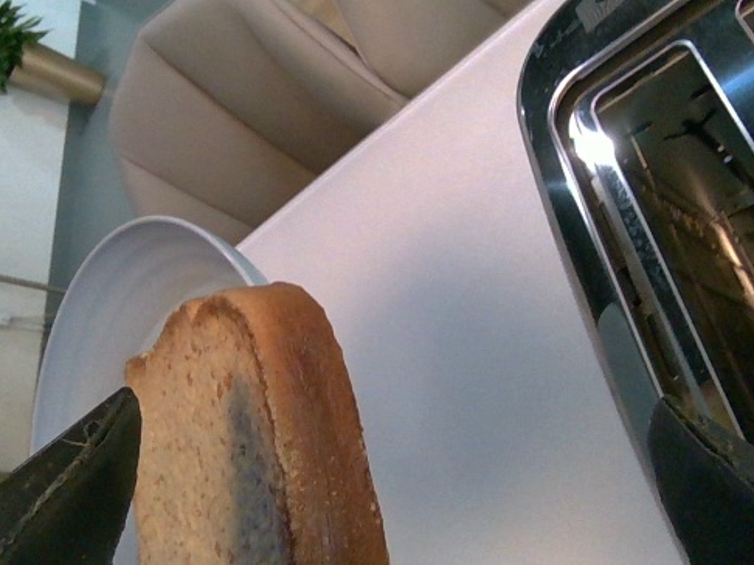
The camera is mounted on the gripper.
[request] What is the remaining forward travel for the fingers to reach the plate at (110, 301)?
(1) 262 mm
(2) 135 mm
(3) 69 mm
(4) 508 mm
[reply] (2) 135 mm
[request] So is the plate at (110, 301) left of the fingers, or right of them?
(1) left
(2) right
[reply] (1) left
